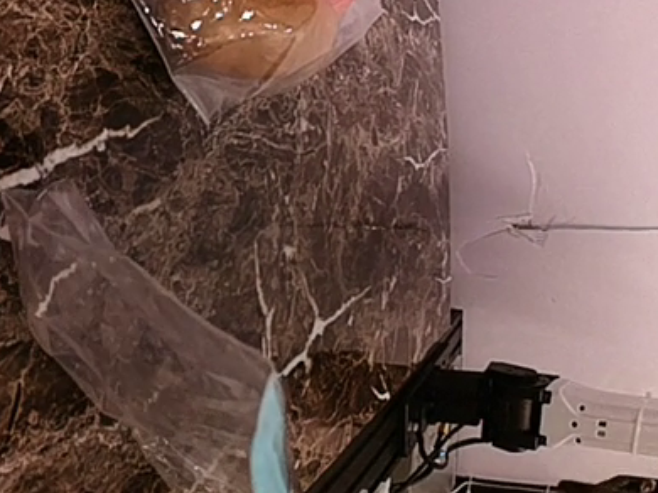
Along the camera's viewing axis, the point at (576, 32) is 72 cm out.
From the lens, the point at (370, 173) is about 47 cm away.
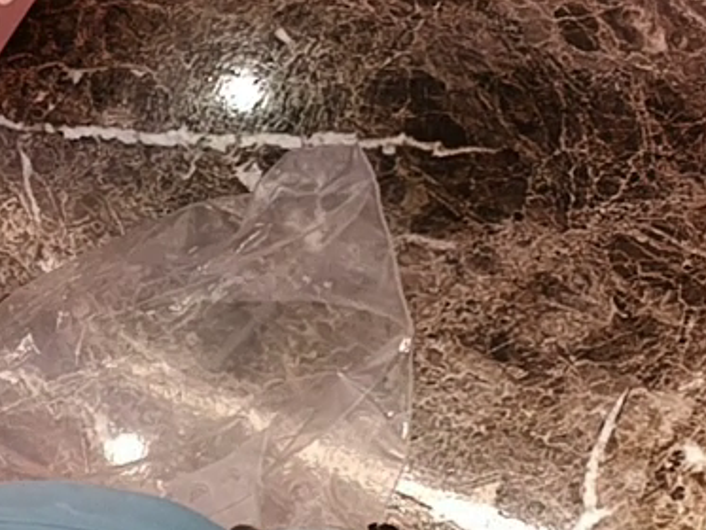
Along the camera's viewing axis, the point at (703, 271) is 21 cm out.
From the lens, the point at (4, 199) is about 26 cm away.
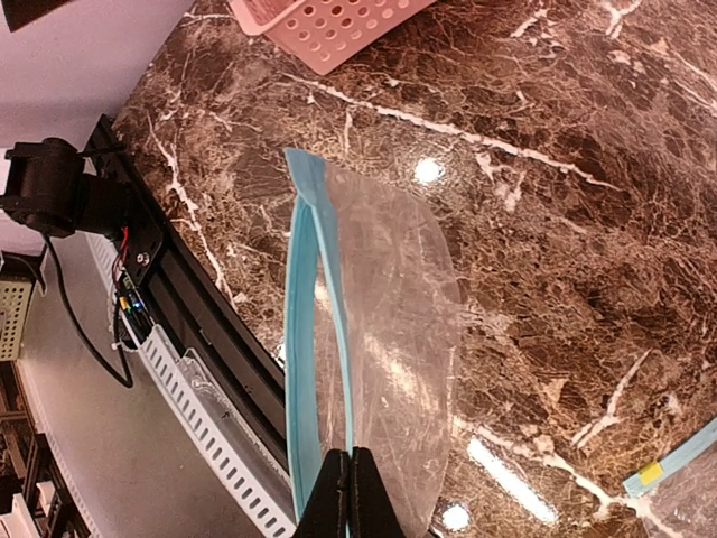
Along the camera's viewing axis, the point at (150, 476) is 34 cm out.
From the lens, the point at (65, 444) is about 45 cm away.
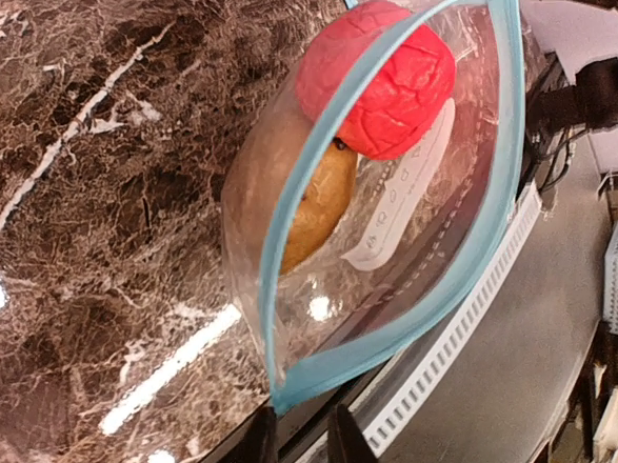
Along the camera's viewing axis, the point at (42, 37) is 16 cm out.
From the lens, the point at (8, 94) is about 15 cm away.
